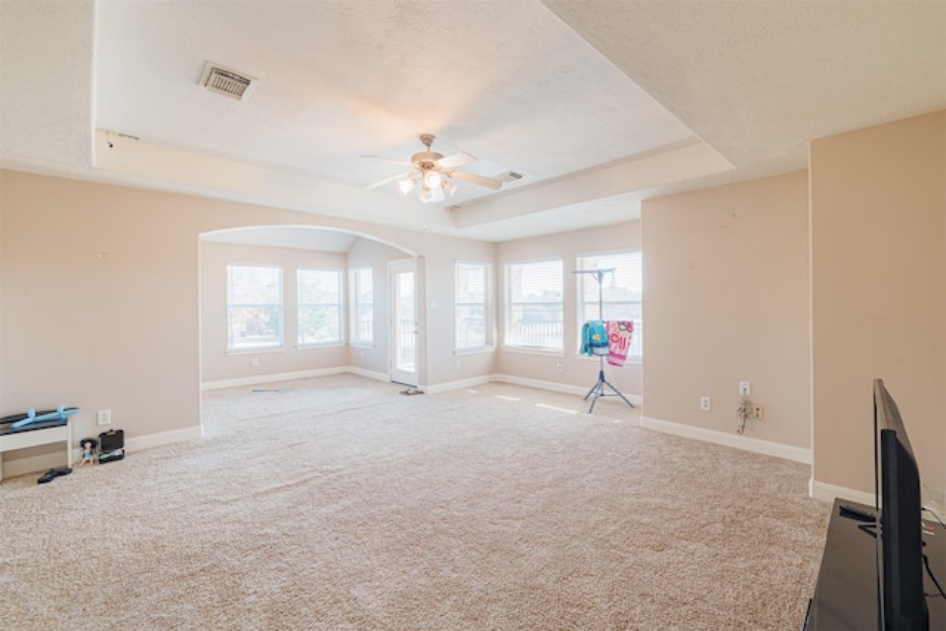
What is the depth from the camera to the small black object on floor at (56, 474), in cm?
330.5
